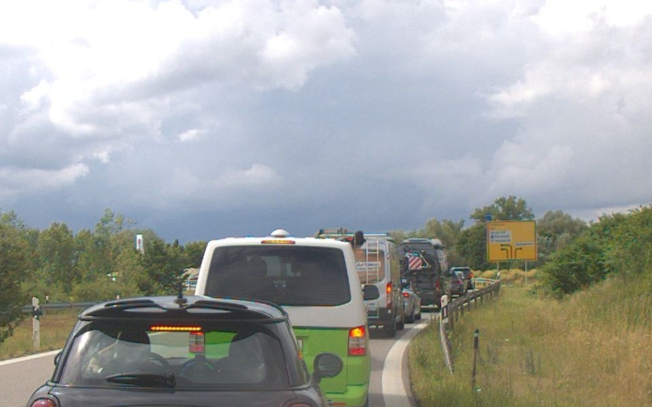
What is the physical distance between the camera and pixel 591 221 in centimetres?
7688

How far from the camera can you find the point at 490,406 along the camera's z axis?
510 inches

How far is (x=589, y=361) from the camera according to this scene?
18.3m

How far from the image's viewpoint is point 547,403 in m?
13.7

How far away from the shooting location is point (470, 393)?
13666 mm

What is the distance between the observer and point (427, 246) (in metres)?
45.5

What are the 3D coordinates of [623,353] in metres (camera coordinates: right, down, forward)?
(4.68, 2.28, 17.86)

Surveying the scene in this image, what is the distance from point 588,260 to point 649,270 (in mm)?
37267

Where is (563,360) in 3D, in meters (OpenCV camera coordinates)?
(4.15, 2.64, 19.71)

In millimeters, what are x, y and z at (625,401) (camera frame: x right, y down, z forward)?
(3671, 2342, 13899)

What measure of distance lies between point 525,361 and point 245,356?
16.4 m

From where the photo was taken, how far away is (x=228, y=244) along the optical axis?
36.2ft

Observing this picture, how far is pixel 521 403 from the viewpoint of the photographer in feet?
43.0

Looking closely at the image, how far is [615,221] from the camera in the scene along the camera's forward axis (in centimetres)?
7271

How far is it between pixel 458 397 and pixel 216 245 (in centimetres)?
401

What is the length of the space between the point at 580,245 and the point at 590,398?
5687 centimetres
